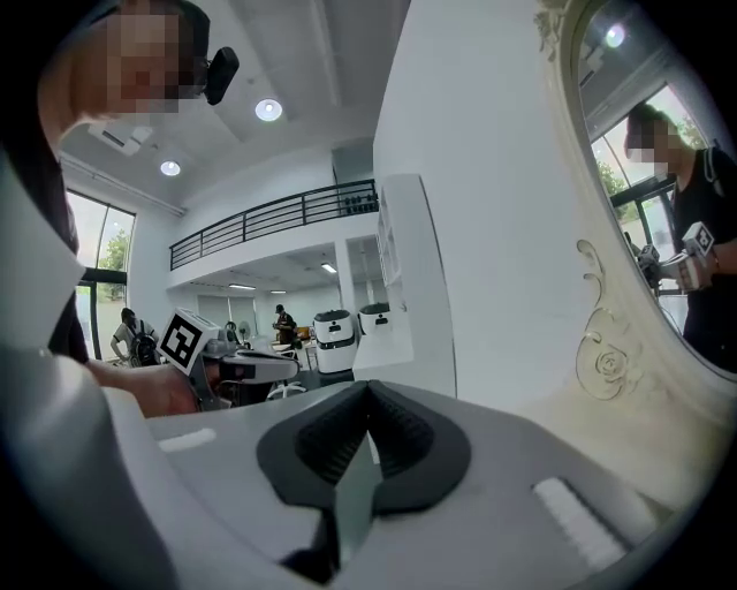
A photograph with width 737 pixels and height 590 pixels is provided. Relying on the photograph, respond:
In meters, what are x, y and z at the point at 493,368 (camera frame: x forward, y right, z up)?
(0.574, 0.502, -0.294)

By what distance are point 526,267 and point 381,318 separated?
204.7 cm

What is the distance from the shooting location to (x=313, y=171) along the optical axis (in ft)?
11.533

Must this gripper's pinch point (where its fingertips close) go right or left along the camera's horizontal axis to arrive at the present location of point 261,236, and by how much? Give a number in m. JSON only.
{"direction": "left", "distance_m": 2.266}

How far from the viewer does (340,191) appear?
3.408 meters

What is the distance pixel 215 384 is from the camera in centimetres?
17.3

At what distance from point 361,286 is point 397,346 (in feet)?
11.121

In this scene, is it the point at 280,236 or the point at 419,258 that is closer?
the point at 419,258

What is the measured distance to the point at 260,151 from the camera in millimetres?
3286

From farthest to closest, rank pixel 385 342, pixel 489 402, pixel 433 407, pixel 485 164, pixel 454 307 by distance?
pixel 385 342
pixel 454 307
pixel 489 402
pixel 485 164
pixel 433 407

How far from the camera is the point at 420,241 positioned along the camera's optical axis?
3.245 ft

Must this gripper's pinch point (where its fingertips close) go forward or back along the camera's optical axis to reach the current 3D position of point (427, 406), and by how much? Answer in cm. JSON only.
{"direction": "back", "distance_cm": 3.7}

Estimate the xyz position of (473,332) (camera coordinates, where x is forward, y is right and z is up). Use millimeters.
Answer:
(724, 493, -176)

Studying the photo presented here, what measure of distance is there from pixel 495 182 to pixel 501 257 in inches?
9.28

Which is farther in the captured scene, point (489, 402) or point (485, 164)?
point (489, 402)

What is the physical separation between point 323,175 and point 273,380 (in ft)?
14.697

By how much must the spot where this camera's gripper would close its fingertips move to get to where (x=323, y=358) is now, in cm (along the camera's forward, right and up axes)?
(221.6, -62.3, -85.5)

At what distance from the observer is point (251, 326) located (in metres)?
5.642

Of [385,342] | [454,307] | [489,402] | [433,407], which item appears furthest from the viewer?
[385,342]

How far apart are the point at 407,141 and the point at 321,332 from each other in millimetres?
2334

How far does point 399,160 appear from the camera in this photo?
4.516 feet

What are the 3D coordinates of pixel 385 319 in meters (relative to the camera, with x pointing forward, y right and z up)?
(2.351, 0.239, -0.346)

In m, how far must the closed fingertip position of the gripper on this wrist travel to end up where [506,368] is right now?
0.663

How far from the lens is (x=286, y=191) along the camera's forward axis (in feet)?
11.352

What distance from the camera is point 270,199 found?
344.4cm

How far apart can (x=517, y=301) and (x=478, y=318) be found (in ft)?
0.862

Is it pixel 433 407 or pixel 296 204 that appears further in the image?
pixel 296 204
